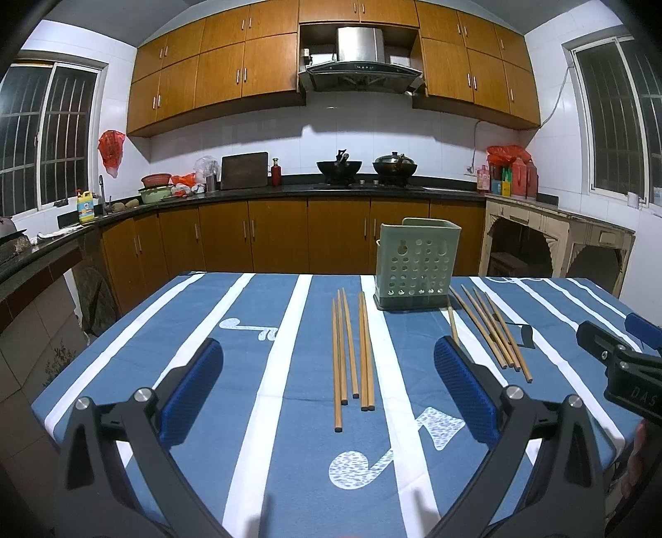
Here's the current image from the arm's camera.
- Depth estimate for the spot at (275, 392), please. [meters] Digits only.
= 0.247
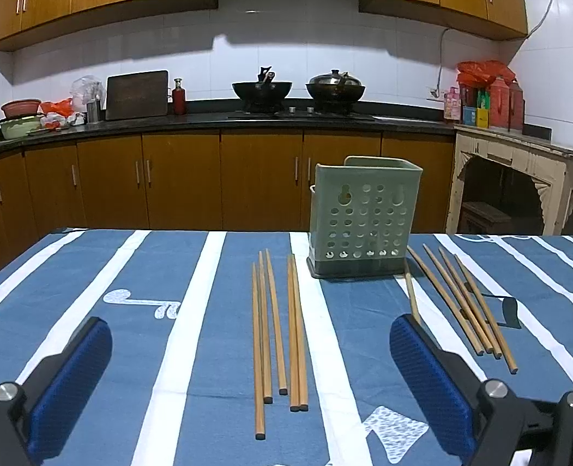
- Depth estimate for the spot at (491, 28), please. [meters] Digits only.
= 1.603
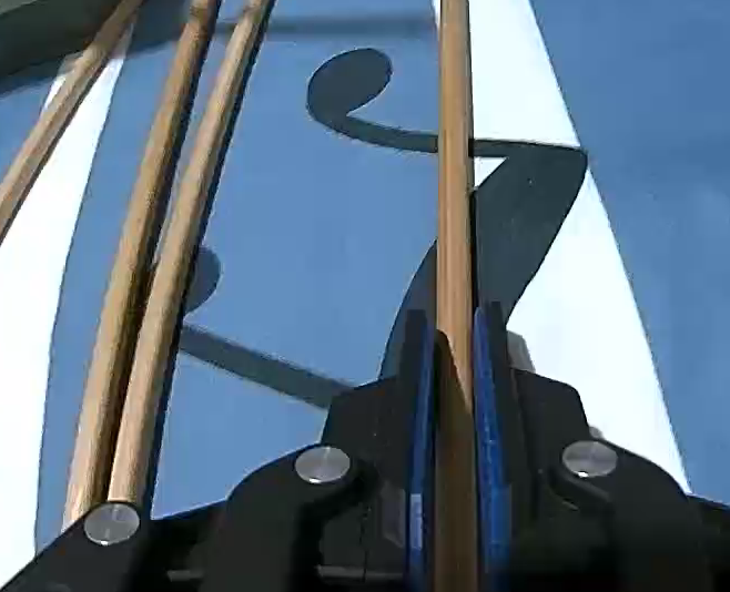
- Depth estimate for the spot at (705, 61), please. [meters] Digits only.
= 0.158
